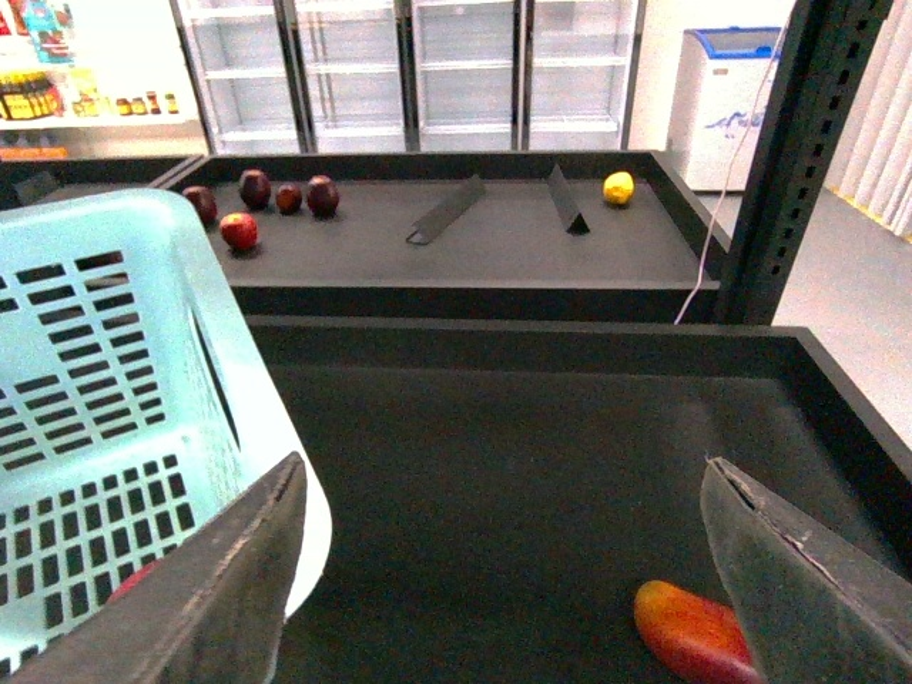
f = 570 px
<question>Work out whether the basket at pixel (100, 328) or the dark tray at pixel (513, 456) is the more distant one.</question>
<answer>the dark tray</answer>
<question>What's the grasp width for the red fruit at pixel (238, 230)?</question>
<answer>~7.1 centimeters</answer>
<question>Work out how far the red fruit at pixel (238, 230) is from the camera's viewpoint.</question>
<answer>~110.2 centimeters</answer>
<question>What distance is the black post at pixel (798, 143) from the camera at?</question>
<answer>~63.3 centimeters</answer>
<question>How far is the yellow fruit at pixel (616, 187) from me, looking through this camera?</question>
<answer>~126.2 centimeters</answer>
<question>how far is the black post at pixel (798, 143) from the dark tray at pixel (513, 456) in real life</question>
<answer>~48.0 centimeters</answer>
